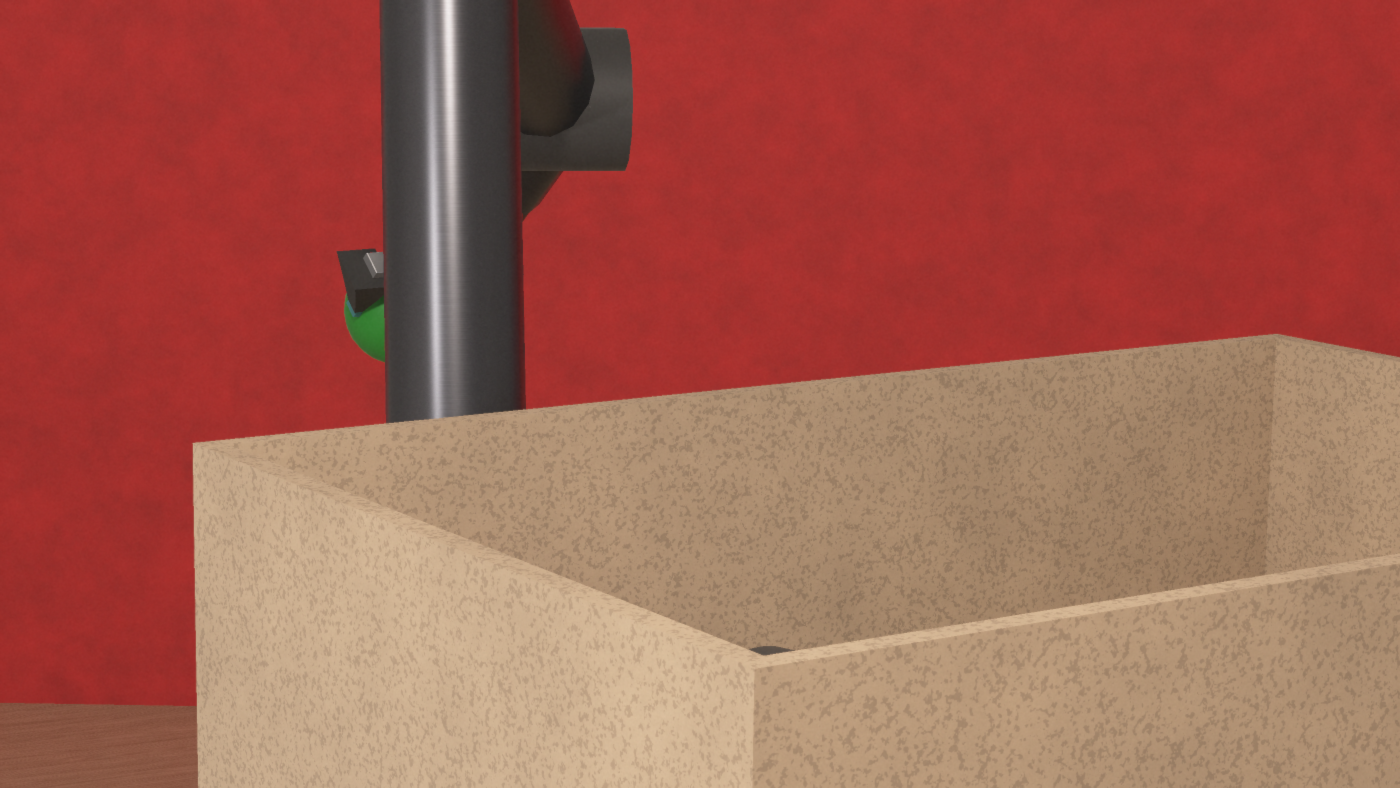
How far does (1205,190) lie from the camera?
4281mm

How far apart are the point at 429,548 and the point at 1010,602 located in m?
0.475

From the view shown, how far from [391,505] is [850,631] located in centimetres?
25.5

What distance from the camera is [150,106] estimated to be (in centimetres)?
427.9

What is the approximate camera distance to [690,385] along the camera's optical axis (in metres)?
4.340

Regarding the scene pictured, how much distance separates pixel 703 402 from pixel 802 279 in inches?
117.87

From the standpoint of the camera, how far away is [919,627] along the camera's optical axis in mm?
1414

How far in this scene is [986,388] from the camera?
1415 millimetres

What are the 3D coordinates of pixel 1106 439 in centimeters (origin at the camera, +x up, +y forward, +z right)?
(-2.2, 146.2, 19.9)

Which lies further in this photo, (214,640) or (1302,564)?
(1302,564)

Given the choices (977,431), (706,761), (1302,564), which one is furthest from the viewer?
(1302,564)

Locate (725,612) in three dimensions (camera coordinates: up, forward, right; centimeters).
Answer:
(-9.9, 135.0, 1.2)

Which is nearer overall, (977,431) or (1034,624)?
(1034,624)

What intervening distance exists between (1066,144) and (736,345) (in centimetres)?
55.5

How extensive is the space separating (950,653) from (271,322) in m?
3.492

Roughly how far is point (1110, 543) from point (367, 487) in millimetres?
416

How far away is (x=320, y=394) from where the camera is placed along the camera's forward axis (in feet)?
14.269

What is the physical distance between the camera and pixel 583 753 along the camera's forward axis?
3.157 feet

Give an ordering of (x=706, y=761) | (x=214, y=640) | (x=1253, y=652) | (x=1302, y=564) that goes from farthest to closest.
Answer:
(x=1302, y=564)
(x=214, y=640)
(x=1253, y=652)
(x=706, y=761)

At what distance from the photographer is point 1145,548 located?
148.7 cm

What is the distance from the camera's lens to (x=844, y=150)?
4.278 metres

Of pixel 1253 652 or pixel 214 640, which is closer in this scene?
pixel 1253 652

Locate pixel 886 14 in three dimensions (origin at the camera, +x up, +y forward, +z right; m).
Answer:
(0.540, 4.244, 0.265)
